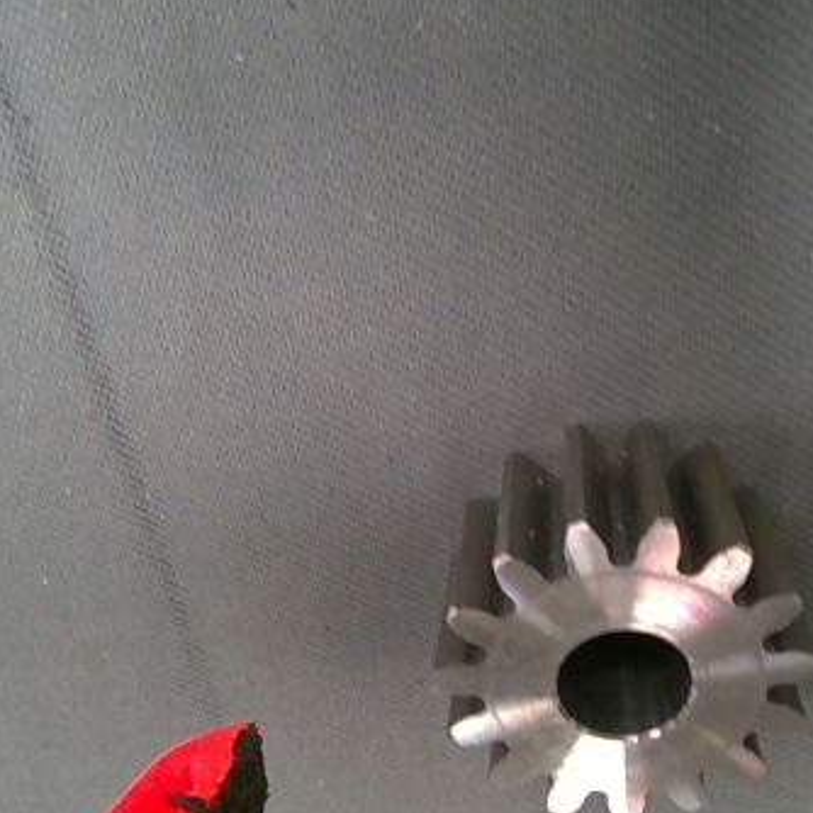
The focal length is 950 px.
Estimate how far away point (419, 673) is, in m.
0.14
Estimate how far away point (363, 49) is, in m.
0.10
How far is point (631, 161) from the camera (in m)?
0.10
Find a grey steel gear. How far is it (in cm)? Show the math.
Location: (617, 658)
Endpoints: (439, 671), (789, 576)
Size in the image = sqrt((789 - 439)^2 + (671 - 576)^2) = 363 px
Real size ≈ 4.0 cm
Distance = focal length * real size / size in the image = 950 * 4.0 / 363 = 10.5 cm
